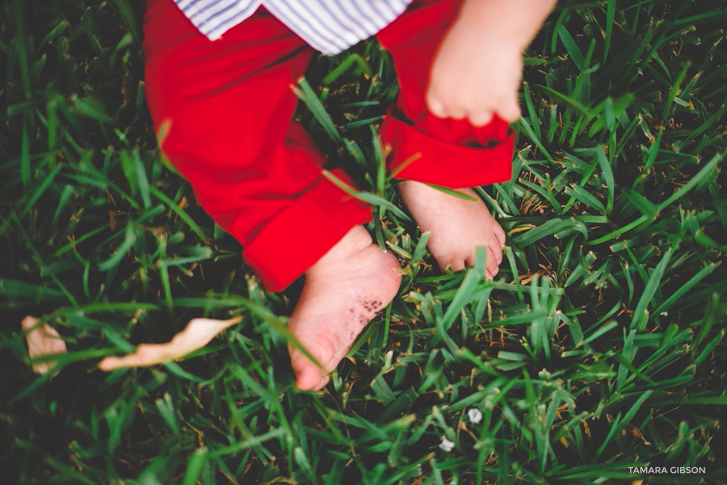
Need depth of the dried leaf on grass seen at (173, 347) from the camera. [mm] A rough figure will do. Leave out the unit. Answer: 363
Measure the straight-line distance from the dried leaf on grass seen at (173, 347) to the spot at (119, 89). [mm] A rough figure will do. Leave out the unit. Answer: 239
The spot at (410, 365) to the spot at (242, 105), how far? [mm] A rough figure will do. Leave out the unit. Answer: 243
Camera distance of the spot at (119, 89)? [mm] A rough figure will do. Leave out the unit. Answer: 450
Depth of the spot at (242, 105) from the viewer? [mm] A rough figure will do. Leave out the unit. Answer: 377
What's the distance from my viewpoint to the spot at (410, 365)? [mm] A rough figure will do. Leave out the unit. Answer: 422
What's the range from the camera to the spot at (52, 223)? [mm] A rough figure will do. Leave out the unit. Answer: 396
